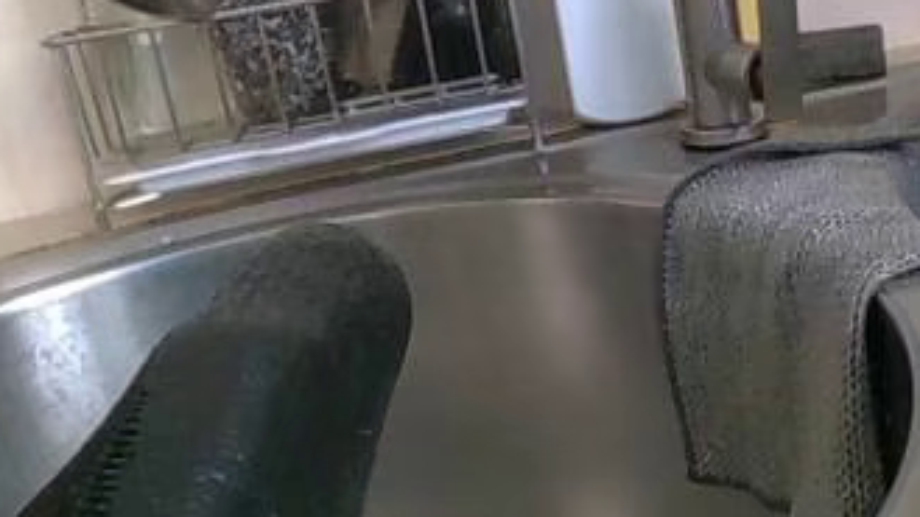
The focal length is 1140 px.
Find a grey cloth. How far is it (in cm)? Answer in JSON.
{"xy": [789, 233], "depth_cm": 36.6}
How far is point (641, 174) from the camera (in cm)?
47.2
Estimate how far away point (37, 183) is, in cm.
54.6
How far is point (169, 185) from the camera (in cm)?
48.4
